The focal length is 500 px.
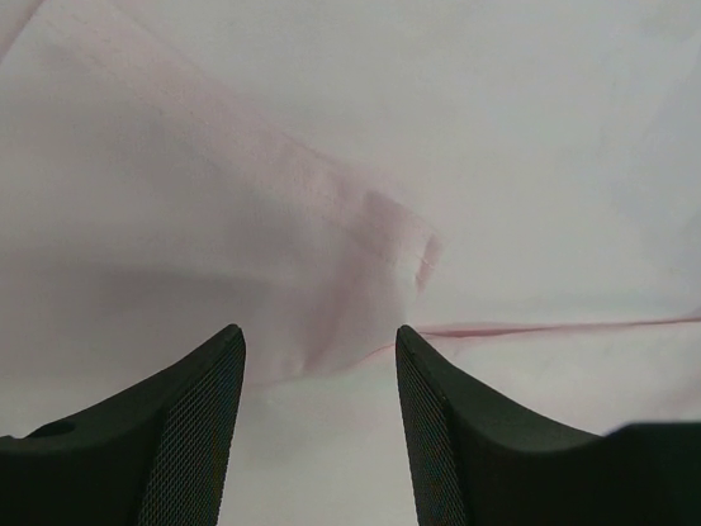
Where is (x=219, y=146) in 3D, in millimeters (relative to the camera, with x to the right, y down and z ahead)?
(-45, -40, 170)

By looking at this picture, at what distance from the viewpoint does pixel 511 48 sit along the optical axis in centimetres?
21.6

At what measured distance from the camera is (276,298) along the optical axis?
189 mm

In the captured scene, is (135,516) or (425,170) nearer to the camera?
(135,516)

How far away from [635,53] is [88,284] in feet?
0.881

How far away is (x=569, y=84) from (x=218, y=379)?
0.210 metres

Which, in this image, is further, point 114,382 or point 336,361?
point 336,361

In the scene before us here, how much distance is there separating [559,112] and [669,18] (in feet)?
0.281

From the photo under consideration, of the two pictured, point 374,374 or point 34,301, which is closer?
point 34,301

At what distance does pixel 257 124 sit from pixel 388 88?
0.055 meters

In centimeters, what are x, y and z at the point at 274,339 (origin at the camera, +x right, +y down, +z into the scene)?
(-3.0, 3.0, 19.2)

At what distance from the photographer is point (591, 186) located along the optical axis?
0.253m

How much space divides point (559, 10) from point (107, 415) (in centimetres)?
23.9

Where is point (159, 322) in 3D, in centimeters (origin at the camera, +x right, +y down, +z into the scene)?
(-6.7, 2.1, 17.2)

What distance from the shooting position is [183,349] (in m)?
0.177

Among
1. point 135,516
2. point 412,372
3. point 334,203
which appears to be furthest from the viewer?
point 334,203

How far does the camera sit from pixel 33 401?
0.519 ft

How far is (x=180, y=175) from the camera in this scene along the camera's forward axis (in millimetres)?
166

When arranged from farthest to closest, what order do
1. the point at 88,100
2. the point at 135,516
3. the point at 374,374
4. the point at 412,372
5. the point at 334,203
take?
1. the point at 374,374
2. the point at 334,203
3. the point at 88,100
4. the point at 412,372
5. the point at 135,516

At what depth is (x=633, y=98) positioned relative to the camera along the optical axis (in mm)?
254

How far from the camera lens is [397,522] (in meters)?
0.237

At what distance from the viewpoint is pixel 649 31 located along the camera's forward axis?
250 millimetres
